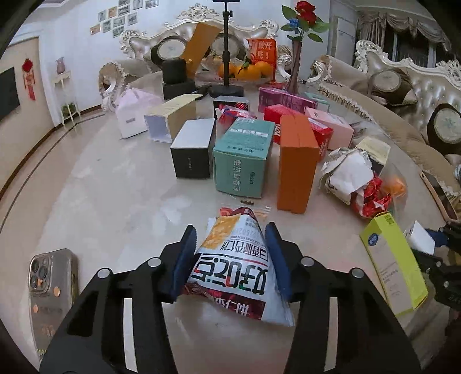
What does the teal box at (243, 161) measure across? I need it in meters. about 0.046 meters
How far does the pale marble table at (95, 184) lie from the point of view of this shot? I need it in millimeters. about 184 millimeters
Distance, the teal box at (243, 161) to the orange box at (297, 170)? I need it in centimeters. about 4.4 centimeters
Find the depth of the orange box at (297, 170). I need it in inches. about 5.0 inches
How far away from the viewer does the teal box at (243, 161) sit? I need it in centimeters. about 14.6 centimeters
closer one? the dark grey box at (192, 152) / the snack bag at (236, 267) the snack bag
